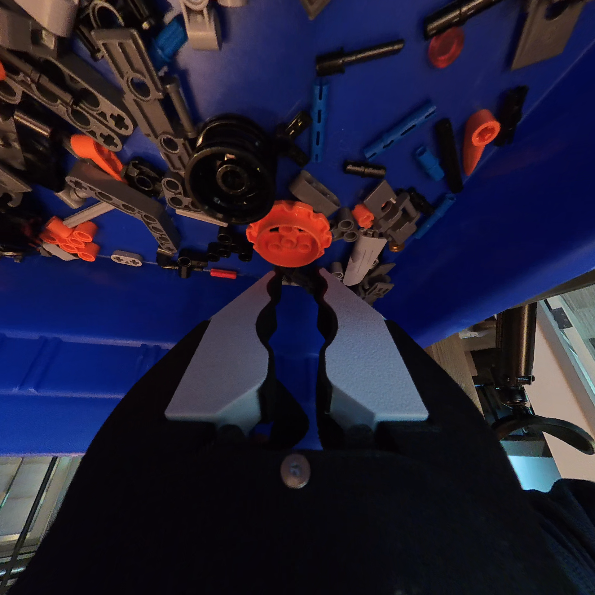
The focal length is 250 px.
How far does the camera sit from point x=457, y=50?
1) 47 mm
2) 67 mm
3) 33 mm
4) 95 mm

2) 67 mm

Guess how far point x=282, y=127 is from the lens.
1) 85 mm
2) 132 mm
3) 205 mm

1) 85 mm

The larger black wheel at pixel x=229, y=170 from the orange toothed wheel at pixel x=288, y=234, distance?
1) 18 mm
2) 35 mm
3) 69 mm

2) 35 mm

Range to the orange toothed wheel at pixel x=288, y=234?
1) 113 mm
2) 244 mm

1) 113 mm

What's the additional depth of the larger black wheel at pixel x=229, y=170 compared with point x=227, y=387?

20 mm.

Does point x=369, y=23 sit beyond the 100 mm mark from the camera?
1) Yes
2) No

2) No

